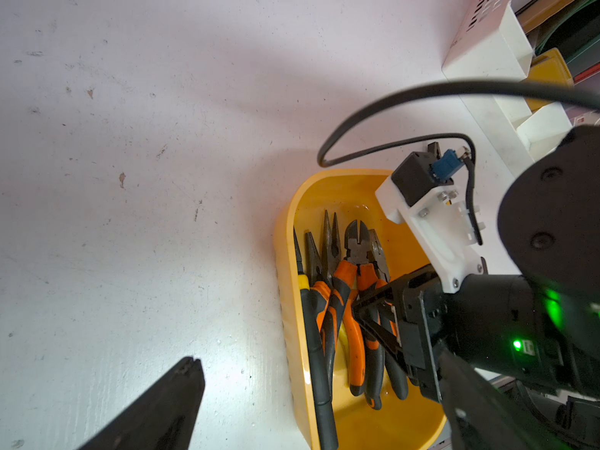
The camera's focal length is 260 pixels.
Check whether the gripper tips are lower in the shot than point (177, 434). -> No.
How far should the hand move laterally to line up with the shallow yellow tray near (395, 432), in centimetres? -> Looks like 7.4 cm right.
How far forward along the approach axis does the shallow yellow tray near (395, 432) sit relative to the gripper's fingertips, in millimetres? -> I'd say 75 mm.
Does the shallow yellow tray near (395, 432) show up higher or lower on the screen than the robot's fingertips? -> The shallow yellow tray near (395, 432) is lower in the photo.
